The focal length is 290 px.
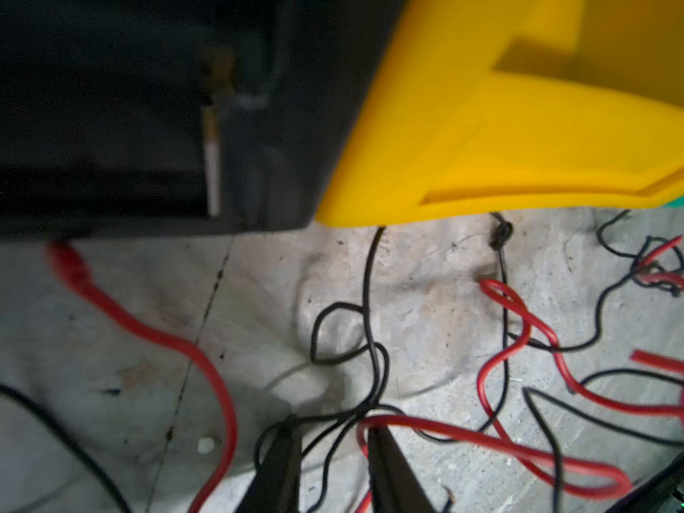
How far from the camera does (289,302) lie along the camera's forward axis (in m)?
0.08

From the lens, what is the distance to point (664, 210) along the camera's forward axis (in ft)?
0.56

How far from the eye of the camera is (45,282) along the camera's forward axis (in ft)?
0.19

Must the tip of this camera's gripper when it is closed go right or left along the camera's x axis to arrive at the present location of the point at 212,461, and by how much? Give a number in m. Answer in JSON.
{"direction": "left", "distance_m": 0.035}

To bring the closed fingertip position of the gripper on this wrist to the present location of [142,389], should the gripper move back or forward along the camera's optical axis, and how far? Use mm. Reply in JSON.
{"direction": "back", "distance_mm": 21}

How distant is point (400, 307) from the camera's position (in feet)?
0.34

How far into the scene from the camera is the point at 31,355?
0.06 m

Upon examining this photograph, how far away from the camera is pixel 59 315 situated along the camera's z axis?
2.41 inches

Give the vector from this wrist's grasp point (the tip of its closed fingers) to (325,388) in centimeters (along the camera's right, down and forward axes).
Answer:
(-0.2, -1.1, 0.4)

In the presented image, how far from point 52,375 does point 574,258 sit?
19.7cm

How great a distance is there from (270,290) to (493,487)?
17.4cm

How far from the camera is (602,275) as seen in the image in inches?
6.21

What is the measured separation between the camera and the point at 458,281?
11.2 cm

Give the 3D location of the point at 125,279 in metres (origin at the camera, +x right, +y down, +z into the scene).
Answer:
(-0.051, 0.005, 0.065)

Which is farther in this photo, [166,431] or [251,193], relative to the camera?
[166,431]

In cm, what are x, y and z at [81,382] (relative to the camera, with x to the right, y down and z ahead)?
(-6.2, 2.8, 6.6)

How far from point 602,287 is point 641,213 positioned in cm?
4.2

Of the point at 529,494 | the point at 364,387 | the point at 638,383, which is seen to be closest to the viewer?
the point at 364,387

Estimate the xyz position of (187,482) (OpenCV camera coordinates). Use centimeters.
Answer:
(-4.6, 6.3, 8.2)

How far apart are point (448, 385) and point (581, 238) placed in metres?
0.09

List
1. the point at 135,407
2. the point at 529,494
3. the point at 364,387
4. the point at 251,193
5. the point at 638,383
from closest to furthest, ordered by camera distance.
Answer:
the point at 251,193 → the point at 135,407 → the point at 364,387 → the point at 529,494 → the point at 638,383

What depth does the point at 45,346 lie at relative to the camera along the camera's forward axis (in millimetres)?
61

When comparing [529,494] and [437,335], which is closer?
[437,335]

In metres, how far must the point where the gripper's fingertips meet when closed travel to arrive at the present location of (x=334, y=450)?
0.02

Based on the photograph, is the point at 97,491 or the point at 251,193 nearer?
the point at 251,193

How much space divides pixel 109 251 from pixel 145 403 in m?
0.04

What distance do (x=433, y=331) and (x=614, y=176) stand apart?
0.07 m
